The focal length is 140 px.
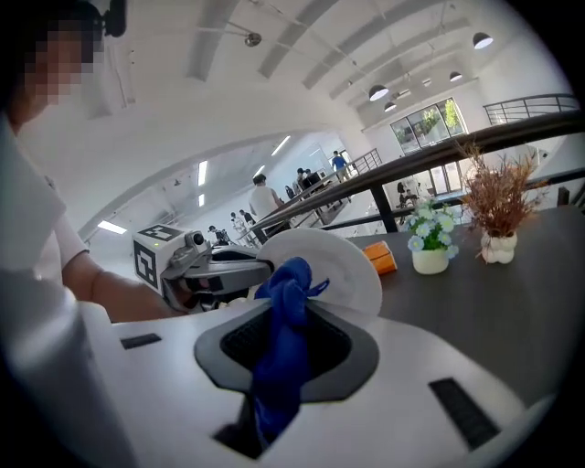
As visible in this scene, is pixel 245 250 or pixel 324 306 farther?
pixel 245 250

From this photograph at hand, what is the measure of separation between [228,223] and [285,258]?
19.266 feet

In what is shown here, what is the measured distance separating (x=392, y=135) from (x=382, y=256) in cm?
717.5

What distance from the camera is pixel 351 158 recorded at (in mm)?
3997

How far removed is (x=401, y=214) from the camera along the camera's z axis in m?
0.549

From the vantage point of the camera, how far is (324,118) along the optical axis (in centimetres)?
313.8

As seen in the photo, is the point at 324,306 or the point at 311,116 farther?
the point at 311,116

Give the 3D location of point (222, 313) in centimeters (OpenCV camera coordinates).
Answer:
(-4.2, 4.9, 7.0)

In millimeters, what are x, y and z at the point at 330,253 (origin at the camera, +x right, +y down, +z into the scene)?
(36, 21, 129)

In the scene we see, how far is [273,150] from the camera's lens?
4.733 metres

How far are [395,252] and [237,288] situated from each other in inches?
20.33

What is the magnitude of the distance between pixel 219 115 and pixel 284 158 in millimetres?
4028

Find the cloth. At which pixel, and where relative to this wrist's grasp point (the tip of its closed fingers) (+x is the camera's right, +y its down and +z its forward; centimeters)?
(284, 319), offset (0.2, 0.7, -2.1)

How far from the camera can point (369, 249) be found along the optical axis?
1.352ft

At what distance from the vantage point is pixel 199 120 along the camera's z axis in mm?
1387

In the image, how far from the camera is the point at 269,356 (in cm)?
7.8

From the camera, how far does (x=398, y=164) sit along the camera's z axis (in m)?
0.436

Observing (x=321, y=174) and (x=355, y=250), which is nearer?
(x=355, y=250)
